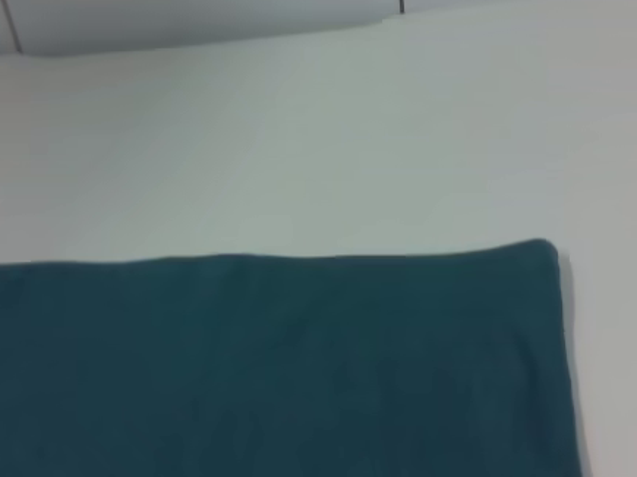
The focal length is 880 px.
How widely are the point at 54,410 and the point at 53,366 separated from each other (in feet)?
0.11

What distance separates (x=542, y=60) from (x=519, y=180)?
18.6 cm

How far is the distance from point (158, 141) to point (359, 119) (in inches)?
5.92

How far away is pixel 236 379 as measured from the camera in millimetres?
407

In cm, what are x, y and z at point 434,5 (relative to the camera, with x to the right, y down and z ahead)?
(10.2, -20.6, 78.7)

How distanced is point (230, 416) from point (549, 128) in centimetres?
31.2

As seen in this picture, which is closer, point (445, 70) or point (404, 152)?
point (404, 152)

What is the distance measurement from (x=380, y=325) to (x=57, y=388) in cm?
15.6

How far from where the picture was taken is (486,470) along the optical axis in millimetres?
345

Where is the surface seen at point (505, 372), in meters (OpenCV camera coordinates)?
(0.080, 0.058, 0.390)

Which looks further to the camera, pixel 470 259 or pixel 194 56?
pixel 194 56

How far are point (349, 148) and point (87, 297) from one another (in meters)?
0.21

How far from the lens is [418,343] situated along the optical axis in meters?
0.41

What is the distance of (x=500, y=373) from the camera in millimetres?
389

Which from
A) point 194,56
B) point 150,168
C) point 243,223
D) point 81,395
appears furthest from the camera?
point 194,56

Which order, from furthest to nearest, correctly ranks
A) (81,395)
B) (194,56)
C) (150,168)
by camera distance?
(194,56) → (150,168) → (81,395)

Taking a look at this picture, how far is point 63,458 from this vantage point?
37.7 centimetres

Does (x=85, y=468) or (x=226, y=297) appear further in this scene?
(x=226, y=297)

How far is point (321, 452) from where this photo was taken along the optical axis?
1.184 ft

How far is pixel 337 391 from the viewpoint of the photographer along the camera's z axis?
1.283ft

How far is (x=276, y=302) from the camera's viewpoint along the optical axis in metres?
0.45

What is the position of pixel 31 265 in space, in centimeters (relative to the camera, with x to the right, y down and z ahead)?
(-17.0, 1.6, 52.0)

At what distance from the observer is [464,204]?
0.52 metres
